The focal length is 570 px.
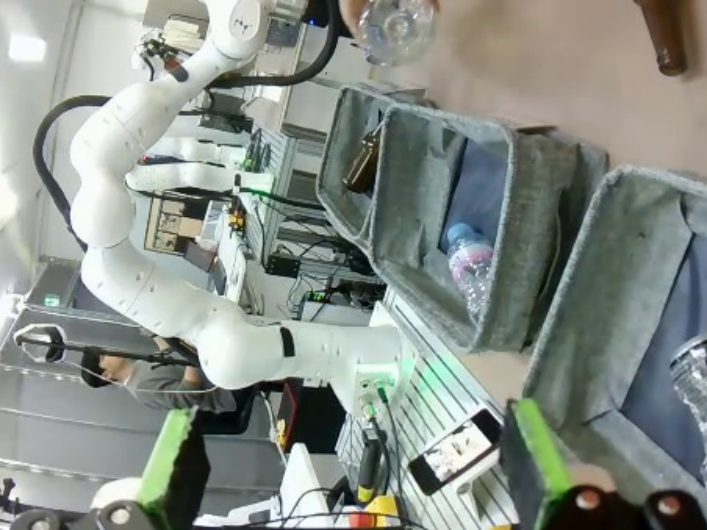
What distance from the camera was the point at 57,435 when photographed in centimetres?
356.2

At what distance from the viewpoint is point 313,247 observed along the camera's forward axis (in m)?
2.815

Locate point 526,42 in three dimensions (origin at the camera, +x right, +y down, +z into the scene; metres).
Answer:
(0.212, -0.270, 0.631)

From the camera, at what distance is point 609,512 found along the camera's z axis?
9.2 centimetres

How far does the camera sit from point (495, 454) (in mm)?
748

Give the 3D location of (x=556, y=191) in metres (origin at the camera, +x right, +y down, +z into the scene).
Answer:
(0.181, -0.065, 0.479)

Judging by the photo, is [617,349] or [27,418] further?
[27,418]

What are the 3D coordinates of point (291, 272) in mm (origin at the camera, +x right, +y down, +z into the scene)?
(-290, 37, 2637)

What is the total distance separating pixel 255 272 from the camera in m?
2.705

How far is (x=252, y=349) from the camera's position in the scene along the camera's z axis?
3.305ft

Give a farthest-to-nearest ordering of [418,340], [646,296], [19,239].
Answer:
1. [19,239]
2. [418,340]
3. [646,296]

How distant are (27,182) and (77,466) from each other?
8.381 feet

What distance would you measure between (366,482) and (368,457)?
60 mm

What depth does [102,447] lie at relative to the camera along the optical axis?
144.66 inches

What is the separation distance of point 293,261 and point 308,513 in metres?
1.631

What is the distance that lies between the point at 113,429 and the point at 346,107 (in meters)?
3.732

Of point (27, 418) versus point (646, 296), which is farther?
point (27, 418)

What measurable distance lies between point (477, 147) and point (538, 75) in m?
0.131

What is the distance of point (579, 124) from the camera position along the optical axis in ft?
1.743

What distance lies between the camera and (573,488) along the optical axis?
99mm

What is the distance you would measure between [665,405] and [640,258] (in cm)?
12.0

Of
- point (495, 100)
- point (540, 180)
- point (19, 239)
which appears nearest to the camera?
point (540, 180)

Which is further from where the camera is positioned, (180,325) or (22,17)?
(22,17)
